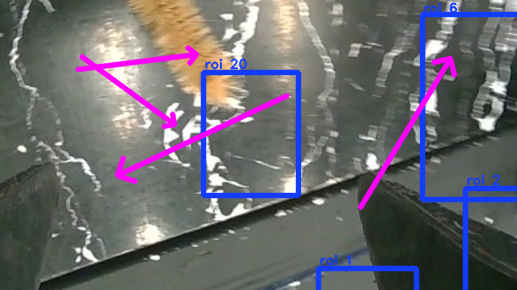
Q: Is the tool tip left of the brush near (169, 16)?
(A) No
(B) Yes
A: A
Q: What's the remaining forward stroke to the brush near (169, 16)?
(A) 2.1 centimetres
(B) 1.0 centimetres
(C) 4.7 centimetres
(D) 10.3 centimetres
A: D
